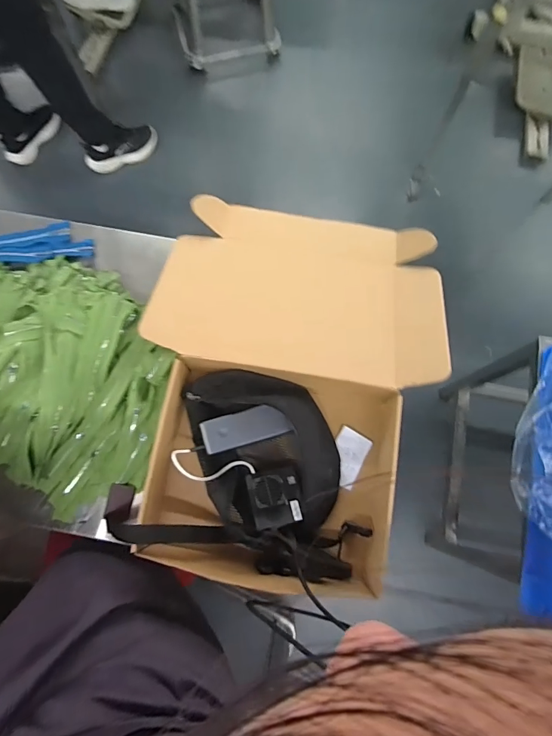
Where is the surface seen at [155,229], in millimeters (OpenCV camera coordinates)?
(-550, -635, 1838)

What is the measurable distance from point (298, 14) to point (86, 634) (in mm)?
2431

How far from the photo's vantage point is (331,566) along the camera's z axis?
0.561m

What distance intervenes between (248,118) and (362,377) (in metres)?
1.587

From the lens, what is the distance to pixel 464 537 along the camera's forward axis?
1170mm

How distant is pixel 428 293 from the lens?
653 mm

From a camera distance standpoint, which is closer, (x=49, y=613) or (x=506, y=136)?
(x=49, y=613)

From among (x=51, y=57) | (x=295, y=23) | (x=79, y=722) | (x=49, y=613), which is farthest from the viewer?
(x=295, y=23)

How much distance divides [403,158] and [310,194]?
0.456m

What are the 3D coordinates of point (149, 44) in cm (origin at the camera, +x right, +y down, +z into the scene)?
(-51.3, -131.5, 163.4)

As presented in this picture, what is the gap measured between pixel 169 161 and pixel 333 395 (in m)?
1.534

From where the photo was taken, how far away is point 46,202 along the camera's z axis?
1648 millimetres

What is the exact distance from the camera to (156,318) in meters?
0.606

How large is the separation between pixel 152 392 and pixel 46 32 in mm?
1275

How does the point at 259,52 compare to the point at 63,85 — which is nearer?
the point at 63,85

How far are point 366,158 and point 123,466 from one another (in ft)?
6.101

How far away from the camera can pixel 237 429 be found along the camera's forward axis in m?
0.560

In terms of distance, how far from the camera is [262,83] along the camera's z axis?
165.6 cm

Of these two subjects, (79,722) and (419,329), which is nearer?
(79,722)

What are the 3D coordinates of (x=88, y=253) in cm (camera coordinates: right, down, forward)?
(-33.0, -20.2, 70.6)

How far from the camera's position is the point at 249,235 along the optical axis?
73.8cm

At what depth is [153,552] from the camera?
1.804 ft

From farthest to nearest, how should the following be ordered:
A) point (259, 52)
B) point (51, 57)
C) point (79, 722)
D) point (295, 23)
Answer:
point (295, 23) → point (259, 52) → point (51, 57) → point (79, 722)
